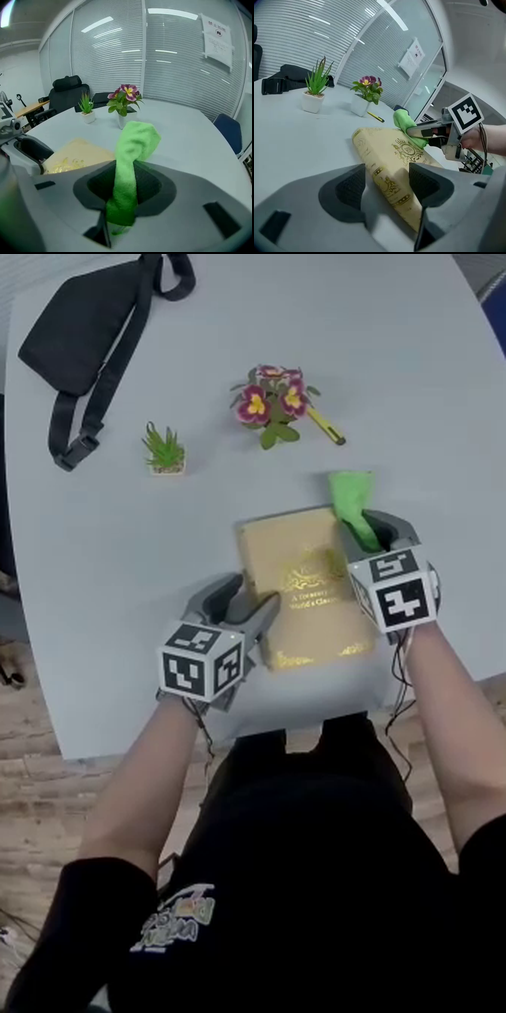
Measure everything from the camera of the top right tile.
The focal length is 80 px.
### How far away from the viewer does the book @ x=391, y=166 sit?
3.9 inches

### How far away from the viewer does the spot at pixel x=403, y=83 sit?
39.9 inches

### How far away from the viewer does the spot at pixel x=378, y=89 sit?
10.2 inches

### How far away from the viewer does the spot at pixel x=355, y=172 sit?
2.7 inches

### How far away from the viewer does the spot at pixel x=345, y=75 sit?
24.1 inches

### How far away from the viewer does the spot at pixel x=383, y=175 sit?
3.6 inches

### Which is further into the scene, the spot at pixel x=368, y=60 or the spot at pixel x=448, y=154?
The spot at pixel x=368, y=60

